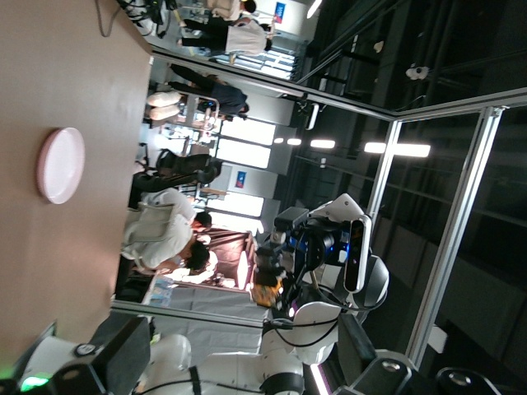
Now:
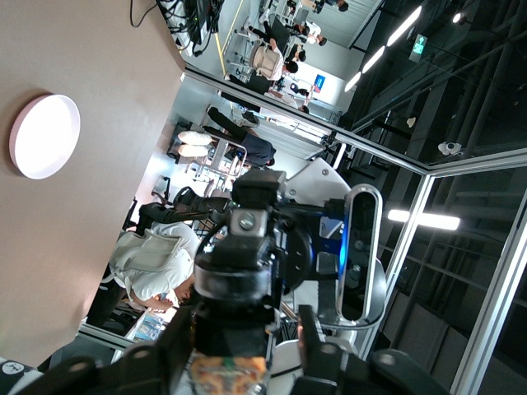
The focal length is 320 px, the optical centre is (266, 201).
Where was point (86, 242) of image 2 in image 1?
[102, 236]
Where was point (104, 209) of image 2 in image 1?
[110, 204]
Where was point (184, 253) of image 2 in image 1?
[180, 217]
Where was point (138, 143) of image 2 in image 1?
[126, 136]
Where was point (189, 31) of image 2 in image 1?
[151, 16]
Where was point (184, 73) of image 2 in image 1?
[153, 56]
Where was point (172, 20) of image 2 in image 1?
[134, 11]
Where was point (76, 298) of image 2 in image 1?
[103, 282]
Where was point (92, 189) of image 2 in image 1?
[99, 191]
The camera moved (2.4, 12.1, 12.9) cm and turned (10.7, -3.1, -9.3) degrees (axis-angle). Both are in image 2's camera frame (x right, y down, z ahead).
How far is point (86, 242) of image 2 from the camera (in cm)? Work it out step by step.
In image 1: (102, 236)
Lens distortion: small
Corrected for the turn = (102, 236) rotated by (-10.7, 3.1, 9.3) degrees = (110, 270)
Parallax in y = 270 - 242 = 28 px
Pixels from centre = 270 - 201 = 69 px
Depth = (focal length * move down - pixels from centre * move ahead) / parallax = (320 * 12.1 - 69 * 12.9) / 28 = (3872 - 890.1) / 28 = 2981.9 / 28 = 106.5 cm
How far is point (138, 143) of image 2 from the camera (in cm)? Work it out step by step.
In image 1: (126, 136)
Lens distortion: small
Corrected for the turn = (126, 136) rotated by (-10.7, 3.1, 9.3) degrees = (156, 178)
Parallax in y = 178 - 143 = 35 px
Pixels from centre = 178 - 201 = -23 px
Depth = (focal length * move down - pixels from centre * move ahead) / parallax = (320 * 12.1 - (-23) * 12.9) / 35 = (3872 - (-296.7)) / 35 = 4168.7 / 35 = 119.1 cm
